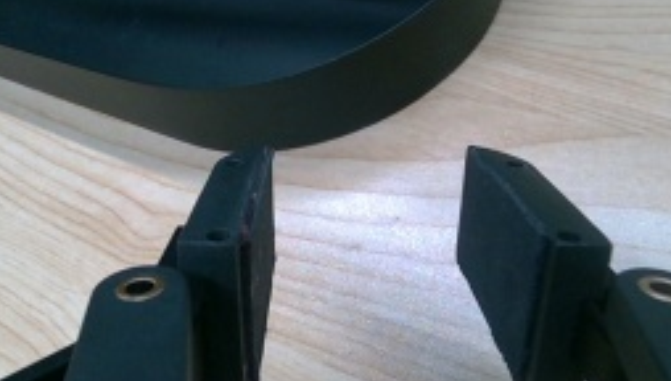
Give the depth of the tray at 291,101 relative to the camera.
16.0 cm.
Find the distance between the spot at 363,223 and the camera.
15.6 cm.
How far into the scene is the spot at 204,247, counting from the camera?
7.3 cm.
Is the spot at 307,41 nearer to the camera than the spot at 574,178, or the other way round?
The spot at 574,178.
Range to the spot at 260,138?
17.4 cm.
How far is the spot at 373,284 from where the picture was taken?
14.6 cm.
